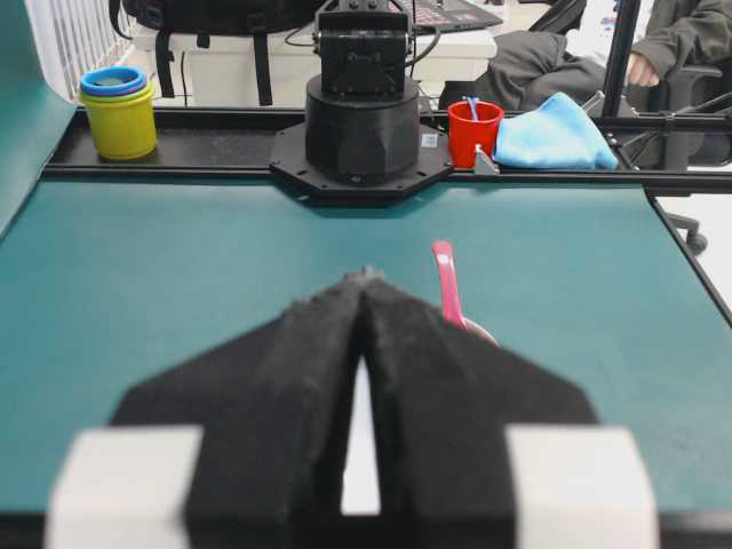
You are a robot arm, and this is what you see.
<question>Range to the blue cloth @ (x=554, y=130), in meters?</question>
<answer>0.877 m</answer>
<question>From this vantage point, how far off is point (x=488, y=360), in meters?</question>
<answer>0.080 m</answer>
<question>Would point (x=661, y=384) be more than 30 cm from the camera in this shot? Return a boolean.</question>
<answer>True</answer>
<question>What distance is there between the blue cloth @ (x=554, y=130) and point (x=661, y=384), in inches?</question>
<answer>16.1 in</answer>
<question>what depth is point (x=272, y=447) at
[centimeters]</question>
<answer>6.5 cm</answer>
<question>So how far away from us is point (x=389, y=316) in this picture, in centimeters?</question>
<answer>9.8 cm</answer>
